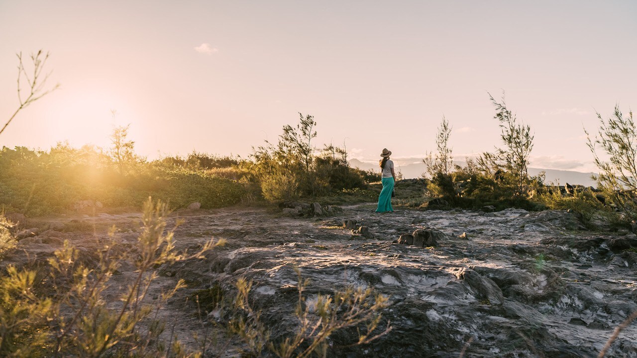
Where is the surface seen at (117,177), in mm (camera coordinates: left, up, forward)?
(7741, 48, 13773)

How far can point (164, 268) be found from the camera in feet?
16.2

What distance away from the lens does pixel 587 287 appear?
381cm

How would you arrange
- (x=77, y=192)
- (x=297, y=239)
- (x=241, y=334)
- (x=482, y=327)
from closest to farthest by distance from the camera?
(x=241, y=334)
(x=482, y=327)
(x=297, y=239)
(x=77, y=192)

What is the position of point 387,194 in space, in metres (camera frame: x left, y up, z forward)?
(-2.32, -0.51, 12.05)

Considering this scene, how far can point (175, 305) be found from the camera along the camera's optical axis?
359cm

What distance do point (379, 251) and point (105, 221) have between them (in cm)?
723

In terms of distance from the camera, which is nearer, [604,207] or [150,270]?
[150,270]

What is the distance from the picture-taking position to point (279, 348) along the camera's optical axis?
2514 millimetres

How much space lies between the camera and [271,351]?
8.28 feet

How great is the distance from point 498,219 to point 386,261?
21.8 ft

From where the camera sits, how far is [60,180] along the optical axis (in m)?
11.7

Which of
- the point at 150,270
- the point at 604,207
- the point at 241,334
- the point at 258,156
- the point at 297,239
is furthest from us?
the point at 258,156

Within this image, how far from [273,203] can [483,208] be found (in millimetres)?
7196

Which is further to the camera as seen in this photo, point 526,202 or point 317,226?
point 526,202

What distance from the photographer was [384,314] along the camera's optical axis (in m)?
2.89

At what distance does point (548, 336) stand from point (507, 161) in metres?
11.9

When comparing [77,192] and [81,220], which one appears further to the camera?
[77,192]

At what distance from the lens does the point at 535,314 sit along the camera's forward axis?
10.5 ft

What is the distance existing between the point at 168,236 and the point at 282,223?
7.75 metres

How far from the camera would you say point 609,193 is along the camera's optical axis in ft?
24.4

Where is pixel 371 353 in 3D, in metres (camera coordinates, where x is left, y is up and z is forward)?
(-0.37, -1.22, 2.49)

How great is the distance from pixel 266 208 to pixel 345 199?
4199 mm
